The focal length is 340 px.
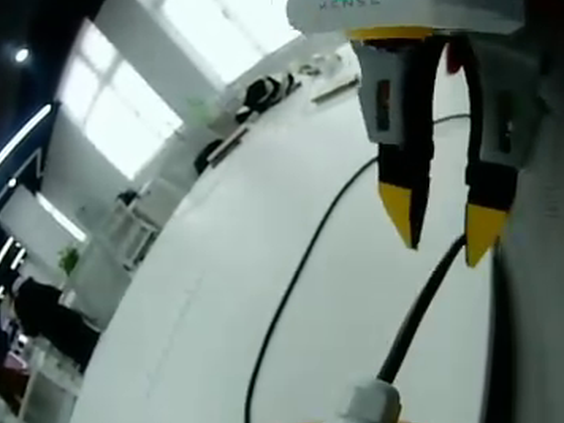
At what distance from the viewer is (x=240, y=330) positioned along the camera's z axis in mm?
459

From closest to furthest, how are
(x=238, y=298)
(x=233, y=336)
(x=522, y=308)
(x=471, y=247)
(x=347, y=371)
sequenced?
(x=471, y=247)
(x=522, y=308)
(x=347, y=371)
(x=233, y=336)
(x=238, y=298)

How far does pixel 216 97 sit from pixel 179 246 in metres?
2.183

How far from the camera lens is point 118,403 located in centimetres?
60.2

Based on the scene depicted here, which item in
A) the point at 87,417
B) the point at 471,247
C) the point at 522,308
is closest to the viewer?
the point at 471,247

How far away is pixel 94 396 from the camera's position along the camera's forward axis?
745 millimetres

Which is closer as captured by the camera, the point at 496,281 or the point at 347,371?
the point at 496,281

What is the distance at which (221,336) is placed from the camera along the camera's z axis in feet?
1.586

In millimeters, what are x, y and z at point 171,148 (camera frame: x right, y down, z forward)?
(-1144, -674, 3308)

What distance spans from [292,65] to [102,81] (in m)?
2.455

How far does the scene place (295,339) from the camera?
0.370 meters

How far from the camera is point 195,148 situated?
174.1 cm

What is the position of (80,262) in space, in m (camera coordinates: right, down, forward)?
(-1.029, 0.193, 1.460)

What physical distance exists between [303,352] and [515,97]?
32.7cm

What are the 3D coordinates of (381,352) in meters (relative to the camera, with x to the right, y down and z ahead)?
(0.089, 0.130, 0.280)

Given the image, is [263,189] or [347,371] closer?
[347,371]

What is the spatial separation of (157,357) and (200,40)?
2592mm

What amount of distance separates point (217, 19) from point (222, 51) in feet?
0.940

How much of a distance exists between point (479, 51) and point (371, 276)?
296 mm

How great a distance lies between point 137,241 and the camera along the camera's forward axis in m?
3.211

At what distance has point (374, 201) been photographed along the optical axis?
1.498 ft

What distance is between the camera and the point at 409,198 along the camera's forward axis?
0.156m

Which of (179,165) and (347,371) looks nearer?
(347,371)
